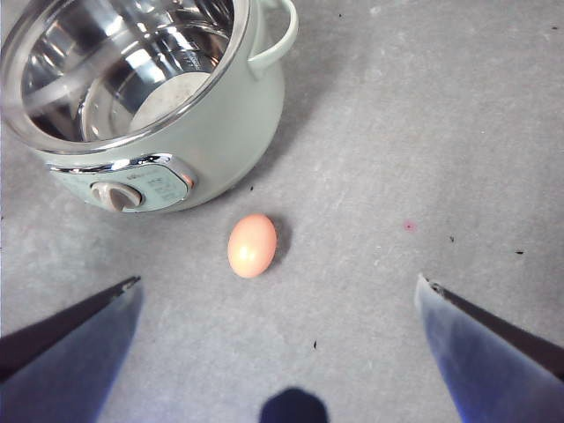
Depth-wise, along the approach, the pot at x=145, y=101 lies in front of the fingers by 13.8 in.
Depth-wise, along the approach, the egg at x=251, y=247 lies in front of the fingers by 7.6 in.
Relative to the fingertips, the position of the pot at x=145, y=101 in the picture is higher.
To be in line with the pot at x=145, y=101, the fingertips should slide 6.3 in left.
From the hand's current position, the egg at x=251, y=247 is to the left.
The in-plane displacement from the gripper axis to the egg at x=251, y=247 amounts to 1.3 in left and 3.2 in down.
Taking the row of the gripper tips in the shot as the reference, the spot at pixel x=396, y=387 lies below it.
